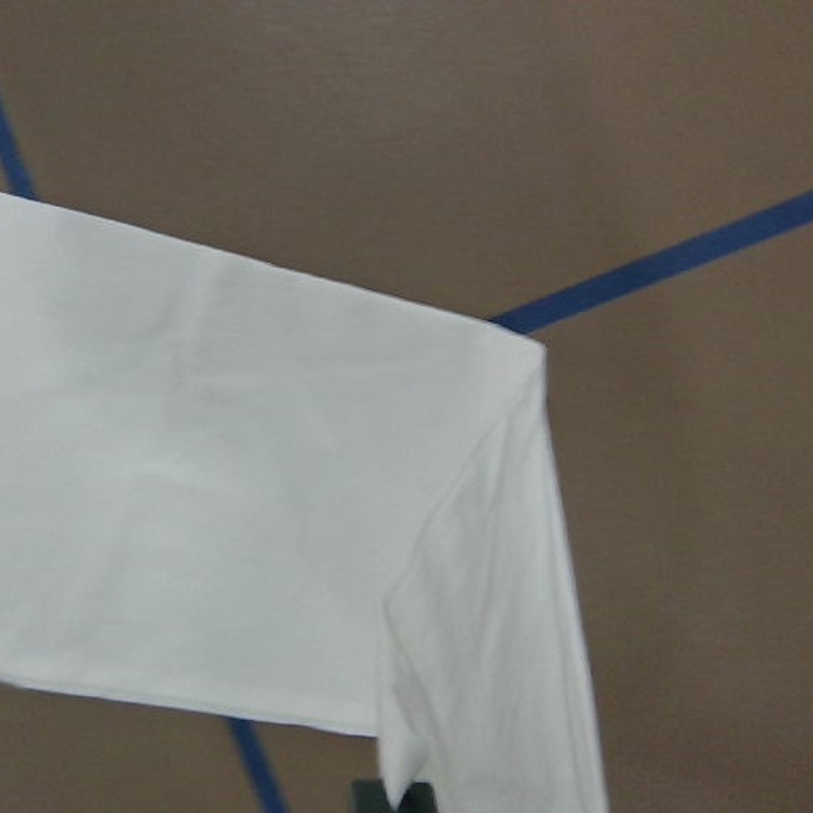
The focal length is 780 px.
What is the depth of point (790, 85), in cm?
26.3
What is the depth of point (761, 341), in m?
0.269
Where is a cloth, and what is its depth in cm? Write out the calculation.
Pixel: (102, 458)
Edge pixels: (142, 702), (239, 257)
Size in the image = sqrt((239 - 142)^2 + (702 - 257)^2) = 455 px
Actual size ≈ 17.8 cm
Distance = focal length * actual size / size in the image = 780 * 17.8 / 455 = 30.5 cm
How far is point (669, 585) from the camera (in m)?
0.278
